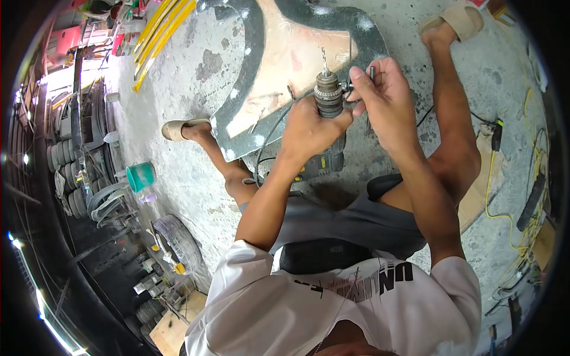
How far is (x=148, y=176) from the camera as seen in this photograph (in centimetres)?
132.0

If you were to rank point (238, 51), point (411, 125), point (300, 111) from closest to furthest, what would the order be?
point (411, 125)
point (300, 111)
point (238, 51)

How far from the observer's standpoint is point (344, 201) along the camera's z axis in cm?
71.4

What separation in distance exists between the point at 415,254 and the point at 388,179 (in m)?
0.485

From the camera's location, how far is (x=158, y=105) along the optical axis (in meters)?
1.056

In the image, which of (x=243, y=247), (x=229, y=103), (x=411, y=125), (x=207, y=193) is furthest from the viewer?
(x=207, y=193)

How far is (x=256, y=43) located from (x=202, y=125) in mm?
494

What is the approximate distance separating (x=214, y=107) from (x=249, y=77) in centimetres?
40.9

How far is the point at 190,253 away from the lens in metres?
1.277

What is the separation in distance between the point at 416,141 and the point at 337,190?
0.540 metres

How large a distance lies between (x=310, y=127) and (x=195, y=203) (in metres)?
1.163

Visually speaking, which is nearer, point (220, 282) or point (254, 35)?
point (220, 282)

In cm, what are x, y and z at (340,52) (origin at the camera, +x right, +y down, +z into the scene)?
(14.4, -31.1, 37.0)

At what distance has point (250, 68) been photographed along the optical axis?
0.491 metres

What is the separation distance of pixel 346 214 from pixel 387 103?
0.299 metres

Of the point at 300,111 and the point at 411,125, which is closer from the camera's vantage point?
the point at 411,125

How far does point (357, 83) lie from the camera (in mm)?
197

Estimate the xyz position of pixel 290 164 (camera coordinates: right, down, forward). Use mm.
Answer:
(10, -16, 274)

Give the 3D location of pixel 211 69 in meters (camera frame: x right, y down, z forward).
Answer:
(-0.372, -0.541, 0.767)

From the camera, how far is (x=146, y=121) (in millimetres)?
1209

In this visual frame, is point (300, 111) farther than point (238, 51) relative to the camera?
No

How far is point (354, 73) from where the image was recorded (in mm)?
197

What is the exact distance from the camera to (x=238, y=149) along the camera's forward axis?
610 mm
